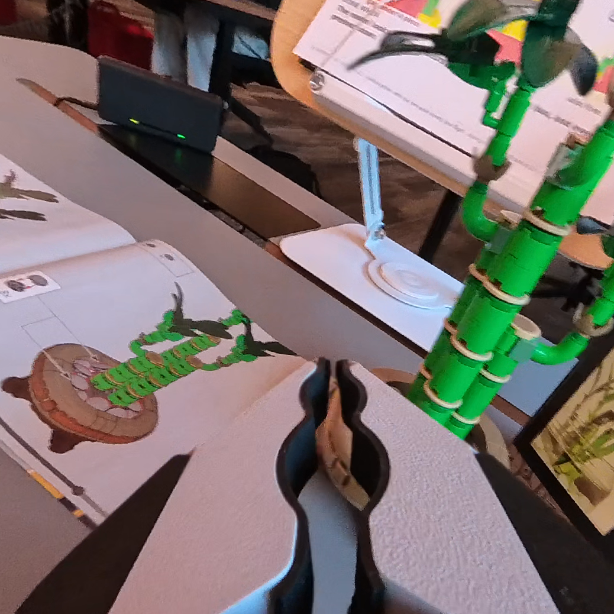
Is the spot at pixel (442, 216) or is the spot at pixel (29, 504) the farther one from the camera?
The spot at pixel (442, 216)
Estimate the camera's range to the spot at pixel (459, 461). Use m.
Approx. 0.087 m
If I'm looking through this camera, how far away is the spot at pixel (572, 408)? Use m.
Approx. 0.249 m
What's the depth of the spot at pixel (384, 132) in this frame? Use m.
Approx. 0.357 m
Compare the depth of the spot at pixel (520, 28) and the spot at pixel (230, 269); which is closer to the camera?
The spot at pixel (520, 28)
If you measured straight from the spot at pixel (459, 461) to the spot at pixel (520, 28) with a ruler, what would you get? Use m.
Approx. 0.340 m
